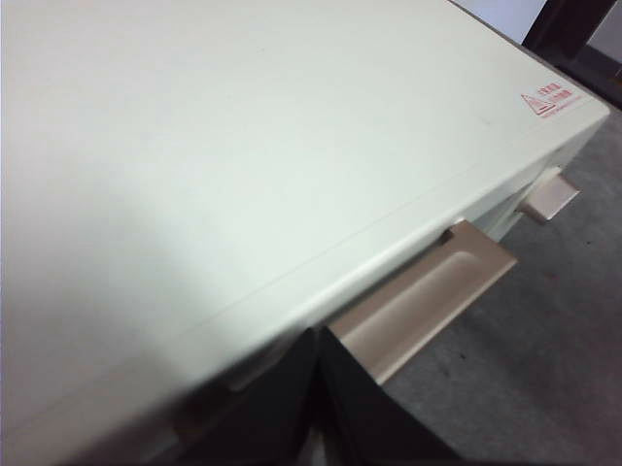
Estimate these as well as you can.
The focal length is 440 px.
Q: how far in front of the tool tip is the handle, along the approach
A: 1.2 inches
Q: Align with the handle: left or right?
A: right
